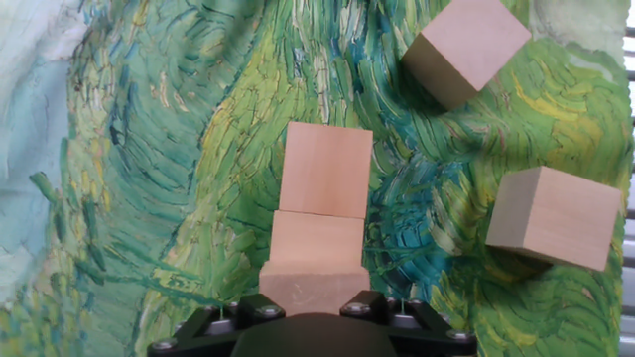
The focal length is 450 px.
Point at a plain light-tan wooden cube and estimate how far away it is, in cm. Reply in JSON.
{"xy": [557, 208], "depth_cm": 30.8}
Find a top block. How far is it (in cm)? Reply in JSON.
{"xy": [327, 150], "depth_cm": 30.0}
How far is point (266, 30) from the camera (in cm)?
36.0
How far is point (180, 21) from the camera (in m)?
0.354
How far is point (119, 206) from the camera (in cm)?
33.9
